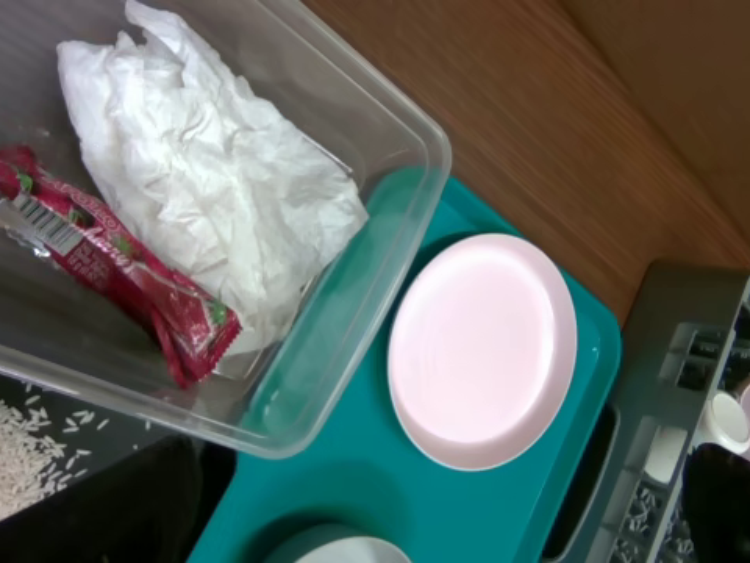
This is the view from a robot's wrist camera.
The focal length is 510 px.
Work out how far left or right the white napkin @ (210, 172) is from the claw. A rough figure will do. Best guess: 12 centimeters to the left.
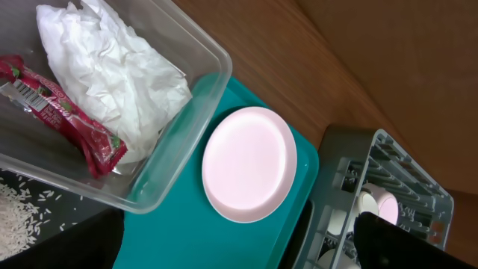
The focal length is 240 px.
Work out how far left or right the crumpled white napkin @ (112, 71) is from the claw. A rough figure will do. Best guess: 14 centimeters to the left.
